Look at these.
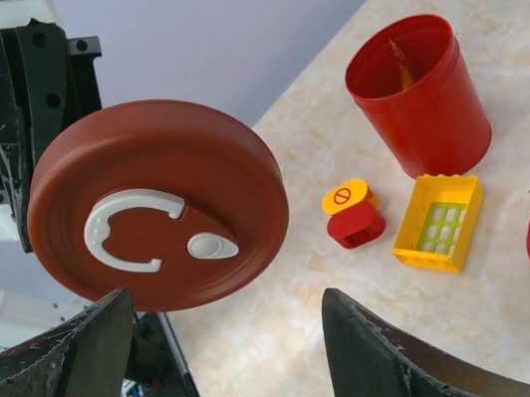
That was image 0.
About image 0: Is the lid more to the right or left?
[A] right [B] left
B

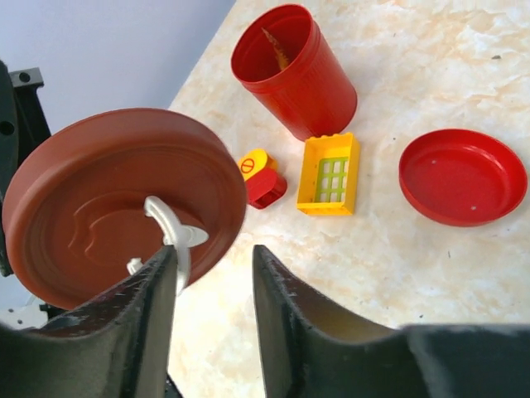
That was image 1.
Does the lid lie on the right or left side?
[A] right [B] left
B

